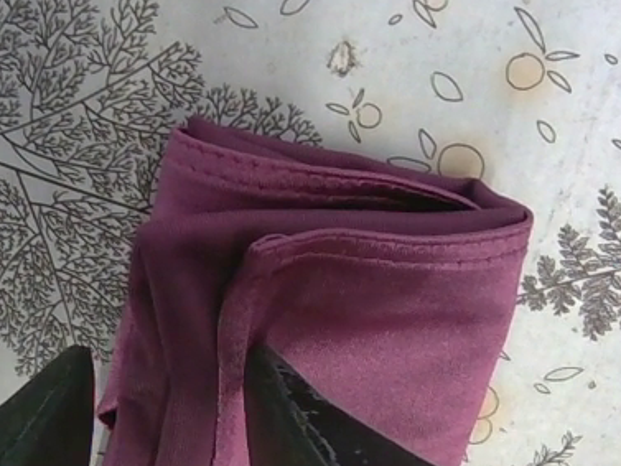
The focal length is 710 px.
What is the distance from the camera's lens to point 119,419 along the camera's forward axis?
157 millimetres

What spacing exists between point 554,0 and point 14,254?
0.132m

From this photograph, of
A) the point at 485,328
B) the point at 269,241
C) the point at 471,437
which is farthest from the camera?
the point at 471,437

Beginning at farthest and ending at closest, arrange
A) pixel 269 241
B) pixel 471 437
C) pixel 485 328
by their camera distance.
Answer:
pixel 471 437
pixel 485 328
pixel 269 241

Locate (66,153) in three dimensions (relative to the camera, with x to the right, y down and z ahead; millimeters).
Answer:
(-54, -18, 153)

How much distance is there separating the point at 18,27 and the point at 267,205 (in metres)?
0.065

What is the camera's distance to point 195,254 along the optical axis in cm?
14.6

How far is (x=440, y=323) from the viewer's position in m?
0.164

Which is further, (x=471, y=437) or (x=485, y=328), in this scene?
(x=471, y=437)

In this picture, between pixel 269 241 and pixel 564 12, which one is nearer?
pixel 269 241

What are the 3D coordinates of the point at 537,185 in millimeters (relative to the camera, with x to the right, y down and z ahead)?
(51, -11, 178)

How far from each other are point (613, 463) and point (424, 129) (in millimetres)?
103

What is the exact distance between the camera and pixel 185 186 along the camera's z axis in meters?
0.151

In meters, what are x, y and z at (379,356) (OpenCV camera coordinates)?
(0.015, 0.028, 0.163)

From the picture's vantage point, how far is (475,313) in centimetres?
16.5

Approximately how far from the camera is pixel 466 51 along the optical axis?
0.167 metres

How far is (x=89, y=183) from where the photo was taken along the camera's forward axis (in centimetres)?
15.5

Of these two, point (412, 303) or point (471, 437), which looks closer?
point (412, 303)

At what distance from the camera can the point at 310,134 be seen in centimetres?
16.4

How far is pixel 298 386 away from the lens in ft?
0.390

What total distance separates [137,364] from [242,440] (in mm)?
29

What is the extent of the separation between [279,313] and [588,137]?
0.271 ft
